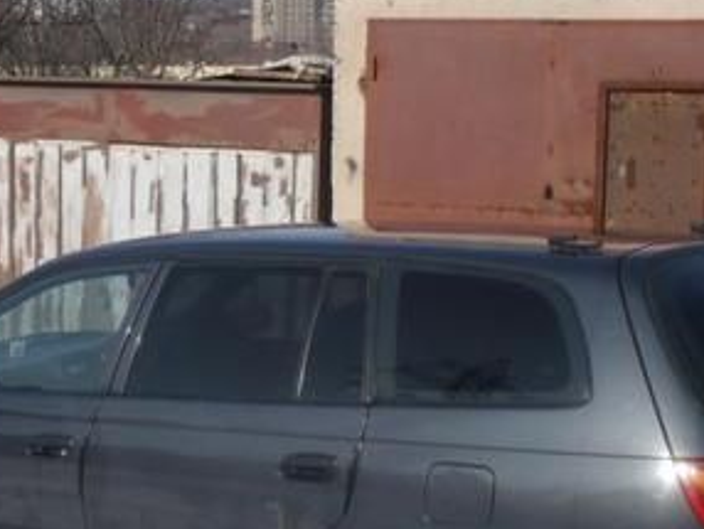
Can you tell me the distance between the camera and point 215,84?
449 inches

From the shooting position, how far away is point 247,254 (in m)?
5.57

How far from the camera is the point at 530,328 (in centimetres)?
485

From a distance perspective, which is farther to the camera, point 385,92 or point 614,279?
point 385,92

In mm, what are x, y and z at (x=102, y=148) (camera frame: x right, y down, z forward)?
(-1764, -816, 11943)

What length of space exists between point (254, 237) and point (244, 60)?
89.2ft

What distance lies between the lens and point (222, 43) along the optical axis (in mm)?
33184

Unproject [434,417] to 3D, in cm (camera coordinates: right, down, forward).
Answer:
(24, 44, 489)

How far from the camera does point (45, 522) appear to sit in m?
5.72

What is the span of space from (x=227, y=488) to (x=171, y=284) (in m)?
0.82

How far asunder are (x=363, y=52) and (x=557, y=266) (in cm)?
683

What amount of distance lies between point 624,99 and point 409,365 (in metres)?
6.19

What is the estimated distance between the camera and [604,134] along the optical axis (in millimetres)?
10886

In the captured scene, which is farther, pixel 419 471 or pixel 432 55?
pixel 432 55

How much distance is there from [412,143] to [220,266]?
5.87 m

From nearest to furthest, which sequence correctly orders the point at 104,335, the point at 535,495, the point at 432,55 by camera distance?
the point at 535,495 < the point at 104,335 < the point at 432,55

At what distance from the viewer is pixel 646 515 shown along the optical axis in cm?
448

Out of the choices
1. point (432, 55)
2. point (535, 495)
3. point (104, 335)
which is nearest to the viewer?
point (535, 495)

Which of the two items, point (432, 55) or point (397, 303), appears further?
point (432, 55)

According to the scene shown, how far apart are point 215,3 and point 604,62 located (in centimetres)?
2272

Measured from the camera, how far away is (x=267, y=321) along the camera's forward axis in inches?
213

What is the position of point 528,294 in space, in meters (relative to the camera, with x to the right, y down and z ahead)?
(0.51, 0.09, 4.90)

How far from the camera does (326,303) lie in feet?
17.3
